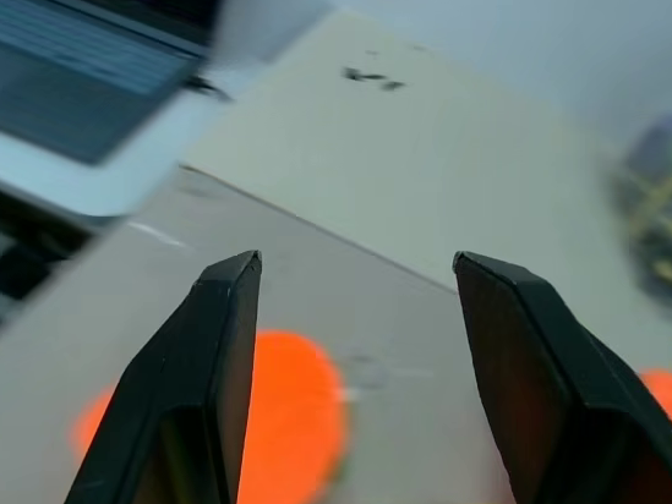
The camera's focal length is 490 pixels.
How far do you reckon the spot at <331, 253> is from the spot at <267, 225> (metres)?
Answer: My estimate is 0.045m.
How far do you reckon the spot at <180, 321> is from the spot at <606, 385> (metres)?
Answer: My estimate is 0.060m.
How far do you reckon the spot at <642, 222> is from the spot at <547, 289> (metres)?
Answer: My estimate is 0.430m.
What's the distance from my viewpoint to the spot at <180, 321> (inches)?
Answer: Estimated at 2.8in.
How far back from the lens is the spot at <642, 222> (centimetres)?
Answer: About 43.5cm.
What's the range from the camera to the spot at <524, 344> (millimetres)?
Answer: 73mm or so.
